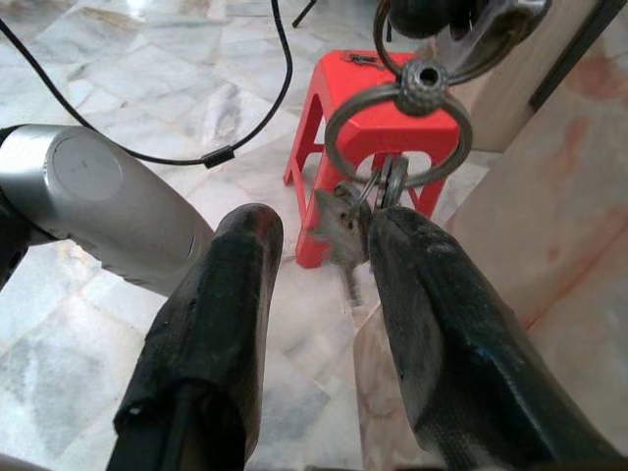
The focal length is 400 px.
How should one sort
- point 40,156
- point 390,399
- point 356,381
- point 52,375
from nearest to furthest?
point 40,156, point 390,399, point 356,381, point 52,375

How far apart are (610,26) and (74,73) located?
5.012 feet

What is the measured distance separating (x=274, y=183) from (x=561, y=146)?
3.137 feet

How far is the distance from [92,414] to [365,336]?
540mm

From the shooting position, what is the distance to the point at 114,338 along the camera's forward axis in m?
0.819

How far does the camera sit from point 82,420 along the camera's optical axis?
0.721 meters

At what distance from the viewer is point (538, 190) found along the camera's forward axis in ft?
0.897

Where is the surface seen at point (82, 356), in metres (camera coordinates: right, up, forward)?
(-0.472, -0.261, 0.789)

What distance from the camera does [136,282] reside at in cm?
37.8

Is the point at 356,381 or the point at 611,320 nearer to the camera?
the point at 611,320

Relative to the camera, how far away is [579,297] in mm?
229

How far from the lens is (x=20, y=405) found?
0.726 meters

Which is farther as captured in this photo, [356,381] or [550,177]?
[356,381]

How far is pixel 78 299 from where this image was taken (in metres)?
0.861

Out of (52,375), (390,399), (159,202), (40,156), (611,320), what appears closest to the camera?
(611,320)

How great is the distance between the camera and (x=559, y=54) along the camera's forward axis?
1029mm

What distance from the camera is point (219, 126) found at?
1259 mm

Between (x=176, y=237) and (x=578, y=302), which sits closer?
(x=578, y=302)

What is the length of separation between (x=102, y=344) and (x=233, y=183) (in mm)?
544

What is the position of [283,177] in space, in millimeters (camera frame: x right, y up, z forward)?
(-95, 156, 1183)

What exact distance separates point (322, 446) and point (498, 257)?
24.97 inches

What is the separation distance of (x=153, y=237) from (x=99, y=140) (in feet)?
0.288

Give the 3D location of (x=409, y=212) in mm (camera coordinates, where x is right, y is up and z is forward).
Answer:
(21, 4, 88)
